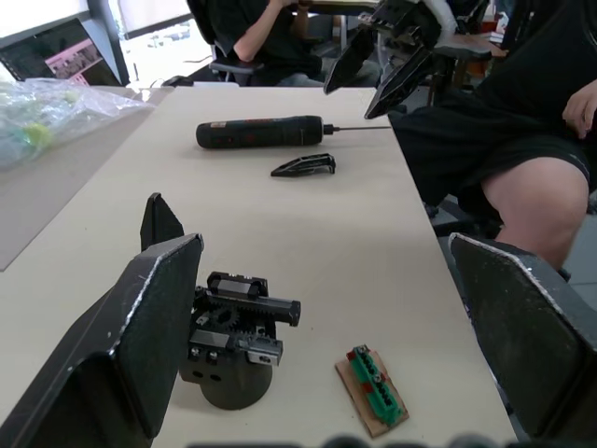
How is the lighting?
The scene is lit well enough to see the table clearly, with a bright area at the top left.
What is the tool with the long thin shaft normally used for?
Driving screws
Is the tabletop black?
No, it's a pale cream colour.
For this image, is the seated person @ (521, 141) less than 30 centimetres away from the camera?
no
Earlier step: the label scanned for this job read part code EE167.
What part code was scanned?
EE167
